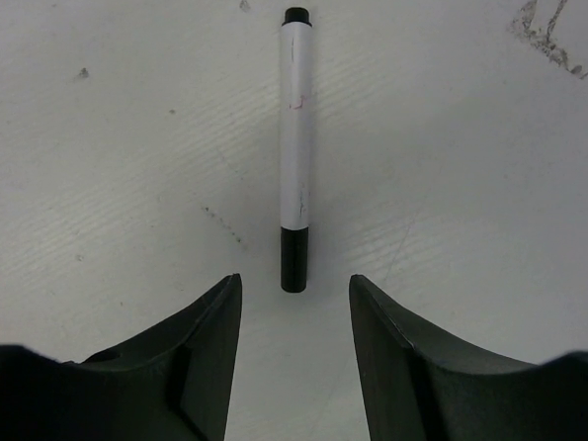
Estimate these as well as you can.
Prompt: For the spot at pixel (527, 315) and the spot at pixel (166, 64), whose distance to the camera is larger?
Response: The spot at pixel (527, 315)

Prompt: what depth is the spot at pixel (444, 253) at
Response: About 18.9 centimetres

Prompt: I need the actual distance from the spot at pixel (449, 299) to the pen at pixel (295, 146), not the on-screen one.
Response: About 10.7 centimetres

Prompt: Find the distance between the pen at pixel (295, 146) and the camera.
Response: About 17.5 centimetres

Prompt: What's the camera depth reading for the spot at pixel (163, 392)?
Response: About 6.5 centimetres

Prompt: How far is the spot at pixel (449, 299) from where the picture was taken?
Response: About 19.4 centimetres

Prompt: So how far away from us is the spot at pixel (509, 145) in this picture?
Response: About 18.0 centimetres

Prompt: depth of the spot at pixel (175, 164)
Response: About 17.8 centimetres

